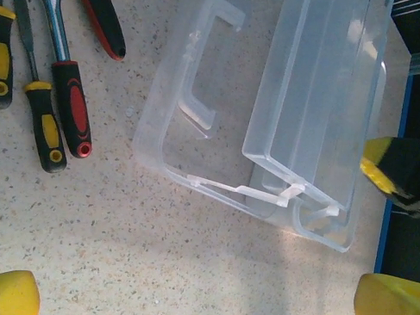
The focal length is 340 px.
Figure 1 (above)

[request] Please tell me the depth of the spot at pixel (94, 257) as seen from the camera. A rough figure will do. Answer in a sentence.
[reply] From the lens, the spot at pixel (94, 257) is about 258 millimeters away.
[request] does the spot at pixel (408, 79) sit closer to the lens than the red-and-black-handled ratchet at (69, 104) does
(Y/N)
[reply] N.
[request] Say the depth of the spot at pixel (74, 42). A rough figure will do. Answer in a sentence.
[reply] The range from the camera to the spot at pixel (74, 42) is 240 millimeters.
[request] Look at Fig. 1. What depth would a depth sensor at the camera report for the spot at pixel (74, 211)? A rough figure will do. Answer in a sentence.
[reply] In camera coordinates, the spot at pixel (74, 211) has a depth of 245 millimeters.
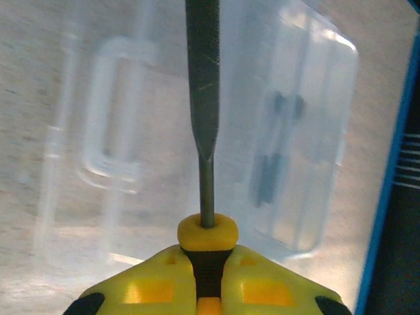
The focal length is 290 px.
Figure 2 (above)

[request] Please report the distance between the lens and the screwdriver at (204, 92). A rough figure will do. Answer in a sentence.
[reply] The image puts the screwdriver at (204, 92) at a depth of 72 millimeters.
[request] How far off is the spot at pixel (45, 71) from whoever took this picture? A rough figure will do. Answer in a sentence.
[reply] From where the picture was taken, the spot at pixel (45, 71) is about 225 millimeters away.
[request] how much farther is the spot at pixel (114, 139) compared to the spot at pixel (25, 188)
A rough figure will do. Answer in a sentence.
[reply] The spot at pixel (114, 139) sits deeper in the scene than the spot at pixel (25, 188), by 37 millimeters.
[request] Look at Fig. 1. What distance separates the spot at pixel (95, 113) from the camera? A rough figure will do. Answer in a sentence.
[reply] The spot at pixel (95, 113) is at a depth of 254 millimeters.
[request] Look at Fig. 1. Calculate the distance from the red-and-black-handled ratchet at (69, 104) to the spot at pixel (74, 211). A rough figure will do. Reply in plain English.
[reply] Straight-line distance, the red-and-black-handled ratchet at (69, 104) to the spot at pixel (74, 211): 80 millimeters.
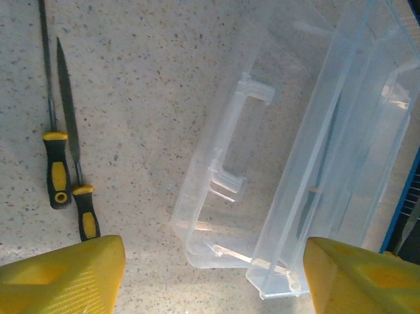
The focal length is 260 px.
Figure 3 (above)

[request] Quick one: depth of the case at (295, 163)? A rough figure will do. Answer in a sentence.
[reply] The estimated depth of the case at (295, 163) from the camera is 181 millimeters.
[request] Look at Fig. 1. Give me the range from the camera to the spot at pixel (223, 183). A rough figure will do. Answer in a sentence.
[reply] The camera is separated from the spot at pixel (223, 183) by 362 millimeters.
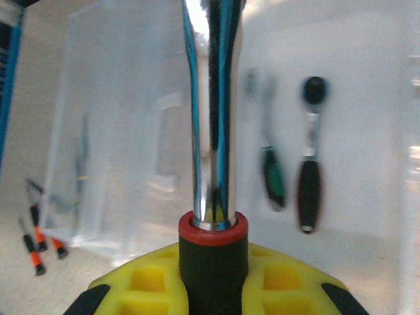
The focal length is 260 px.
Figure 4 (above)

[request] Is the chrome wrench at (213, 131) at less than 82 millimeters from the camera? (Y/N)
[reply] Y.
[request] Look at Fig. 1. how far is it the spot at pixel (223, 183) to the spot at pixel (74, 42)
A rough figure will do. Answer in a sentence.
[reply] In the real scene, the spot at pixel (223, 183) and the spot at pixel (74, 42) are separated by 201 millimeters, point to point.
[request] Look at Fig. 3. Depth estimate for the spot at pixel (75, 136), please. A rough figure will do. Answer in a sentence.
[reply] The camera is separated from the spot at pixel (75, 136) by 203 millimeters.
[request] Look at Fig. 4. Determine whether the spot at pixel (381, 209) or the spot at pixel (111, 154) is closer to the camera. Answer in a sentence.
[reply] Measured from the camera, the closer of the spot at pixel (381, 209) and the spot at pixel (111, 154) is the spot at pixel (381, 209).
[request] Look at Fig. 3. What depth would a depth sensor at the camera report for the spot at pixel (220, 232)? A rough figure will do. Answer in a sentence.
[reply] The camera is separated from the spot at pixel (220, 232) by 319 millimeters.
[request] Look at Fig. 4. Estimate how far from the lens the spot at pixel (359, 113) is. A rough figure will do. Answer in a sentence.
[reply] The spot at pixel (359, 113) lies at roughly 237 millimeters from the camera.
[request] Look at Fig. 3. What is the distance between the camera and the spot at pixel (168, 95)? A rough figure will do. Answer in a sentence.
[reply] The estimated depth of the spot at pixel (168, 95) from the camera is 242 millimeters.
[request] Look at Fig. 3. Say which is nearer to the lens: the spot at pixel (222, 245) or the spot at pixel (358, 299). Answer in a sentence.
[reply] For the spot at pixel (222, 245) versus the spot at pixel (358, 299), closer to the camera is the spot at pixel (358, 299).
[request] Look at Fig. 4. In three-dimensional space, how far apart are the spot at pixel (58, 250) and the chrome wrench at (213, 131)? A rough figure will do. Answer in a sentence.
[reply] The actual distance between the spot at pixel (58, 250) and the chrome wrench at (213, 131) is close to 482 millimeters.
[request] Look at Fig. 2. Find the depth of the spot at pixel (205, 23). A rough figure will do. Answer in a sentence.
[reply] The estimated depth of the spot at pixel (205, 23) from the camera is 67 millimeters.
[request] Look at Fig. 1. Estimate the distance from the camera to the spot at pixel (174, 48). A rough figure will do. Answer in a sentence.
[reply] From the lens, the spot at pixel (174, 48) is about 307 millimeters away.
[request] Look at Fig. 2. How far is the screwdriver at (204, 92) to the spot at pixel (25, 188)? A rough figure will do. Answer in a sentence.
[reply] The vector from the screwdriver at (204, 92) to the spot at pixel (25, 188) has a length of 218 millimeters.
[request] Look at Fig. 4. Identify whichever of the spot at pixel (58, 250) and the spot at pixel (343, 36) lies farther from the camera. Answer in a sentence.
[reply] Comparing the spot at pixel (58, 250) with the spot at pixel (343, 36), the object at greater depth is the spot at pixel (58, 250).
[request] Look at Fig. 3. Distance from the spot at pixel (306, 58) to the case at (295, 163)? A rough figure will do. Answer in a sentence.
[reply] The direct distance between the case at (295, 163) and the spot at pixel (306, 58) works out to 216 millimeters.
